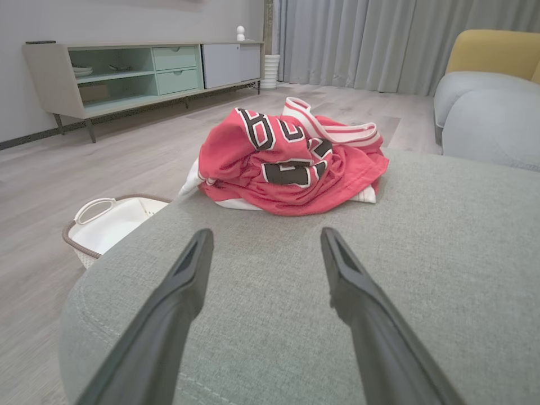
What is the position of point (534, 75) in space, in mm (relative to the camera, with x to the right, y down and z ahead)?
(2013, -972, 2061)

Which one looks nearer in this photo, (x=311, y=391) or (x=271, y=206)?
(x=311, y=391)

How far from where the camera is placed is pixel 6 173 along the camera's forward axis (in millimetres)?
1226

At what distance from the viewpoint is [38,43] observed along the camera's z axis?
1.40 meters

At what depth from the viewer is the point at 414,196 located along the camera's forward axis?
30.7 cm

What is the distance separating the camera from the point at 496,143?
2.170 ft

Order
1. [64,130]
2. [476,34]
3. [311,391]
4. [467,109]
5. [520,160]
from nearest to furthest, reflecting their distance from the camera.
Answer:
[311,391] → [520,160] → [467,109] → [64,130] → [476,34]

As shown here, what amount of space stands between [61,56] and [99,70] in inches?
14.06

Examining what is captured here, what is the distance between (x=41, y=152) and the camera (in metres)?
1.45

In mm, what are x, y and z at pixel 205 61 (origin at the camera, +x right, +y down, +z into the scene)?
(-496, -1088, 2142)

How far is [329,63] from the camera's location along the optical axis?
3568 mm

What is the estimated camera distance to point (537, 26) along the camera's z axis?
261.3 cm

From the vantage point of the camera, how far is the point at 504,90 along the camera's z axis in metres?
1.23

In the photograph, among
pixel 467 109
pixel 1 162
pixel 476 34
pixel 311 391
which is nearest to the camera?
pixel 311 391

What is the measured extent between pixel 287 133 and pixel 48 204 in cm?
113.8

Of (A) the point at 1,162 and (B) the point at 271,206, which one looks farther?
(A) the point at 1,162

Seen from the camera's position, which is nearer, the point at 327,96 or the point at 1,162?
the point at 1,162

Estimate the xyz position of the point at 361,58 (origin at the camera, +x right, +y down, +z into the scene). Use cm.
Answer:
(110.6, -173.2, 338.0)

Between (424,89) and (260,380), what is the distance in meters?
3.85

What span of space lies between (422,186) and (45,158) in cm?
172.0

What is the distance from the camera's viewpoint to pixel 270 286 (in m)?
0.21

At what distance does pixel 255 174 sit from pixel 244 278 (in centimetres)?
10.3

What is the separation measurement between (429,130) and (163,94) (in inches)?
73.13
